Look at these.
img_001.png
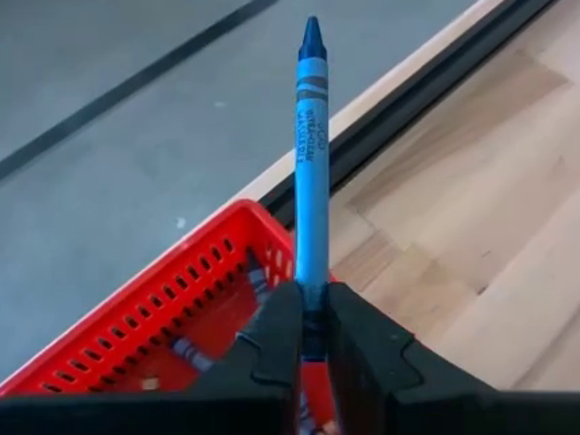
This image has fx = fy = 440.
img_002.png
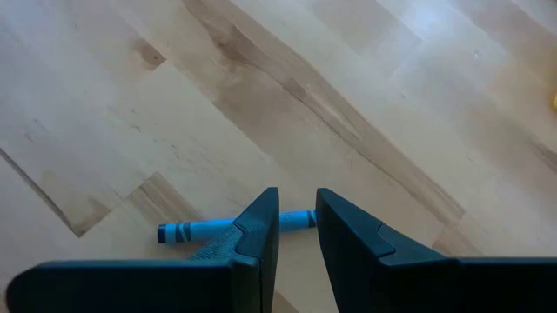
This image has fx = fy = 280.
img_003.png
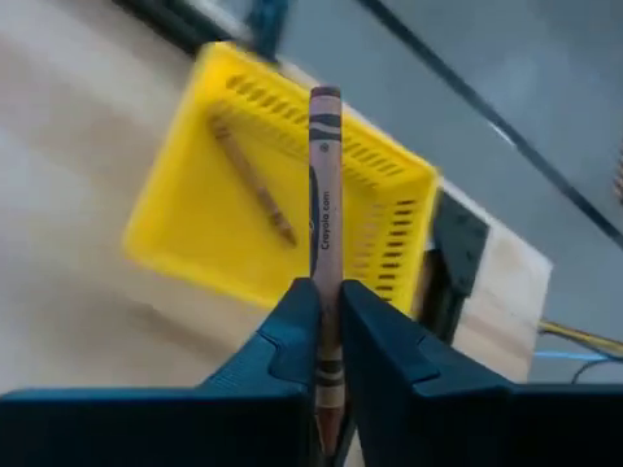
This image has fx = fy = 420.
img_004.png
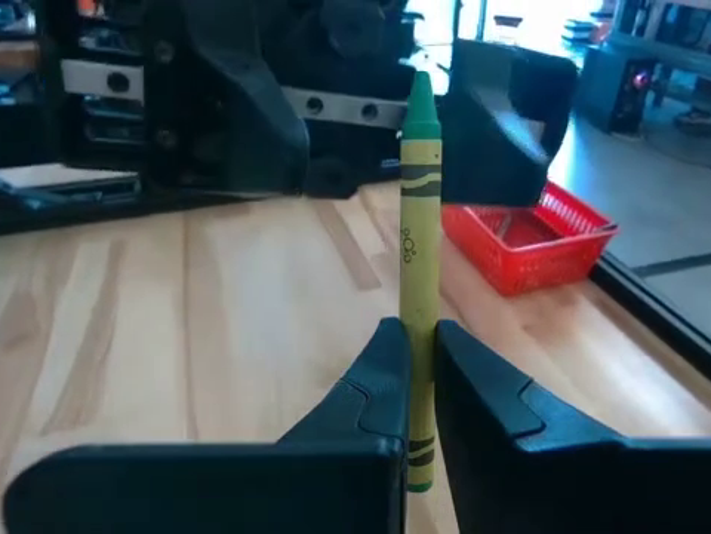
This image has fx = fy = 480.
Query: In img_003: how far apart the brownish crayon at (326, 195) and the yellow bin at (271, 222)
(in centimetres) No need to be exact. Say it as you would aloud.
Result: Seventeen centimetres
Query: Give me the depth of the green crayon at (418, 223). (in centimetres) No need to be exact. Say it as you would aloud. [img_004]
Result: Ten centimetres
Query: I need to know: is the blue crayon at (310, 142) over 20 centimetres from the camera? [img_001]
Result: Nope
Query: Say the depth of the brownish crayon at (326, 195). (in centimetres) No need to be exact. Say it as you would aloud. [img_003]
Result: Ten centimetres
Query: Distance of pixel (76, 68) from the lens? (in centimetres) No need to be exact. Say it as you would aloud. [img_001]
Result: One hundred fifty-one centimetres
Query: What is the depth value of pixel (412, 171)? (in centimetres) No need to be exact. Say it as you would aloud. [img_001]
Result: Twenty-seven centimetres
